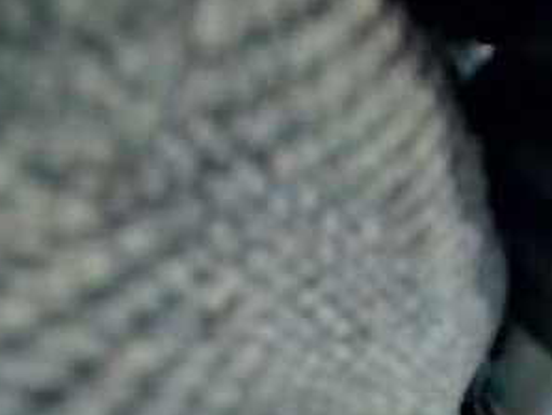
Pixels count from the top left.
The actual distance between point (404, 242) and point (433, 248) is close to 0.005 m.
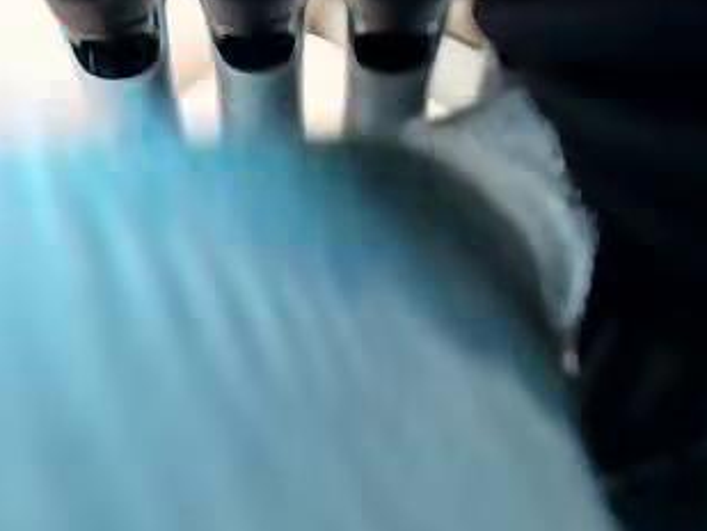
The actual distance between point (337, 165) and point (440, 353) is close to 0.041 m.
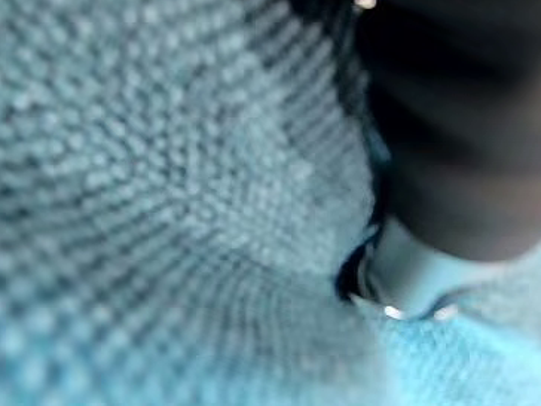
The actual distance between point (235, 344) and point (82, 205) is close to 0.027 m.
